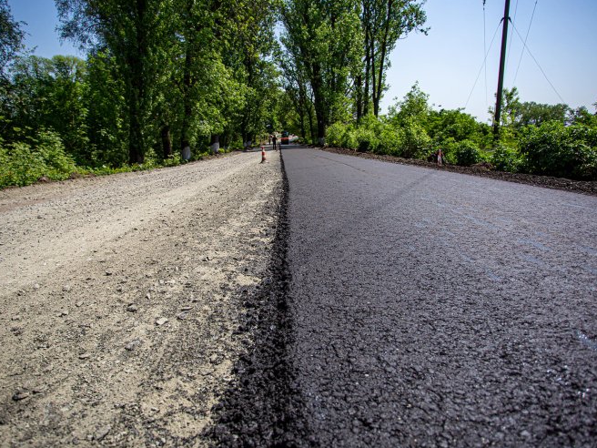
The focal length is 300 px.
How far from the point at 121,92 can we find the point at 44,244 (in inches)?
516

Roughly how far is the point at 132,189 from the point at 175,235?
4969mm

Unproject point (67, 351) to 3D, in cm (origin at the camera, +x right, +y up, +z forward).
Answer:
(-168, -93, 208)

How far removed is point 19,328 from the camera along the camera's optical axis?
7.66ft

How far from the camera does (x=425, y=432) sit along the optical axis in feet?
4.17

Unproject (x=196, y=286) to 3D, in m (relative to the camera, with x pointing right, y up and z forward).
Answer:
(-1.05, -0.64, 2.97)

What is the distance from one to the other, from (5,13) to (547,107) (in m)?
107

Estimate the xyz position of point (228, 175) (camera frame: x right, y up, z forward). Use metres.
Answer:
(-2.84, 1.95, 11.91)

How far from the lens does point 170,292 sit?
286 cm

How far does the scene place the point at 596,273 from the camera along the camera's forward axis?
2620 millimetres

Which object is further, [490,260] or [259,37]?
[259,37]

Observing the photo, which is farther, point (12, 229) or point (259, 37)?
point (259, 37)

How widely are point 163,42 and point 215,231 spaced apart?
14653 mm

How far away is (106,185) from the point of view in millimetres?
9265

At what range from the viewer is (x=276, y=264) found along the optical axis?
3.32 m

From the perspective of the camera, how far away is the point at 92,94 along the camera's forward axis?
18.9m

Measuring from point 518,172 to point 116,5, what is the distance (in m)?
17.9

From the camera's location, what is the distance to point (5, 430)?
1.48m

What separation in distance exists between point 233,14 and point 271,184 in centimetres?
1590

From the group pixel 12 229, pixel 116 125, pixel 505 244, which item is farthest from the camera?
pixel 116 125

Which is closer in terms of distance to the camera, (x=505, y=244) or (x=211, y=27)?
(x=505, y=244)

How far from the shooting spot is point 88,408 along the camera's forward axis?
1.61 metres

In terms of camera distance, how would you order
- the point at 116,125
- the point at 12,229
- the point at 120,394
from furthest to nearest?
the point at 116,125, the point at 12,229, the point at 120,394
